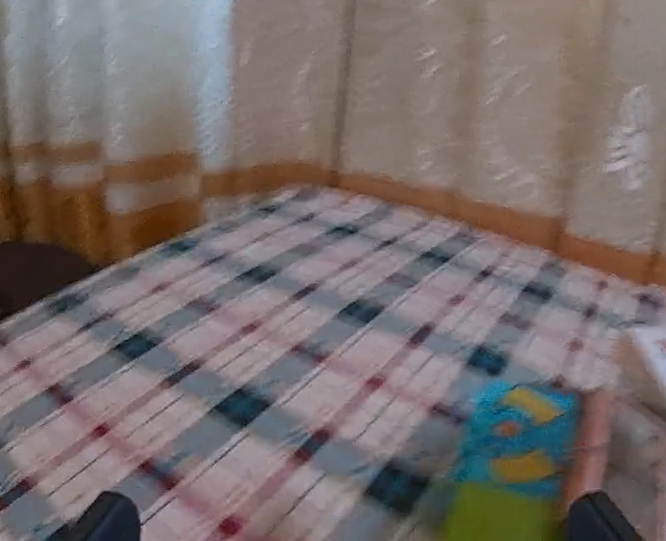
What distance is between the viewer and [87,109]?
0.662 m

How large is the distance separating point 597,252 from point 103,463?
39.0cm

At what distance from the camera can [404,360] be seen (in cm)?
27.3

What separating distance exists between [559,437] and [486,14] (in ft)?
1.130

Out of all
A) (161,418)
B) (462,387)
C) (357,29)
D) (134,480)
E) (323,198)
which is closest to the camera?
(134,480)

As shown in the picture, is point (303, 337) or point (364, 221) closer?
point (303, 337)

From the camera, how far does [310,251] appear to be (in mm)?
396

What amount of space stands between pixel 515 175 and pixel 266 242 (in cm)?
21.9

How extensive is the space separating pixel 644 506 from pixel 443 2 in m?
0.400

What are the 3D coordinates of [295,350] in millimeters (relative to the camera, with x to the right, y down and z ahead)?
(-20, 43, 277)

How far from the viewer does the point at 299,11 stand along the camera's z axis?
17.71 inches

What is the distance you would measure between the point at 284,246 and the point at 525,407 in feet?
0.827

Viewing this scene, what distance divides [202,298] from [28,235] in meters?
0.710

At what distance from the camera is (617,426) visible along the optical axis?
164mm

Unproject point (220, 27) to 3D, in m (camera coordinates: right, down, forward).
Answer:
(-0.113, -0.249, 0.472)

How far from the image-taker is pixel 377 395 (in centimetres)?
24.6

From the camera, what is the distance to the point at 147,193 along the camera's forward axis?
617 mm

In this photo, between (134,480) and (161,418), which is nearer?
(134,480)

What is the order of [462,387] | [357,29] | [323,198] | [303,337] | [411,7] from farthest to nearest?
1. [323,198]
2. [357,29]
3. [411,7]
4. [303,337]
5. [462,387]

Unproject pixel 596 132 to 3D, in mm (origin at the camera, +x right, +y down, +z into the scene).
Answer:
(205, -116, 361)

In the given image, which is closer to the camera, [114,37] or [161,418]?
[161,418]

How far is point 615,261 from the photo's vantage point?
1.263ft

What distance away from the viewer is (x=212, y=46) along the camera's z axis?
48.5cm
